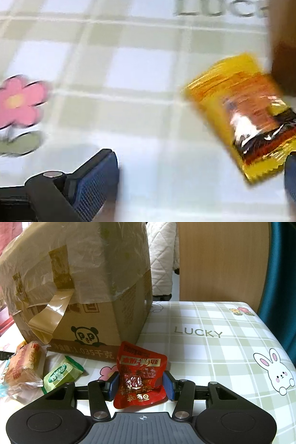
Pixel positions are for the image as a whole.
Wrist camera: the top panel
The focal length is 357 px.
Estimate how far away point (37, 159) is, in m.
0.165
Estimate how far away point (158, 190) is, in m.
0.160
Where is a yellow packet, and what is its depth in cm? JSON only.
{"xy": [253, 118], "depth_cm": 17.6}
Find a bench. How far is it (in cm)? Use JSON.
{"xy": [55, 18], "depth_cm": 23.6}
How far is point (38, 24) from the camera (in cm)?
23.1
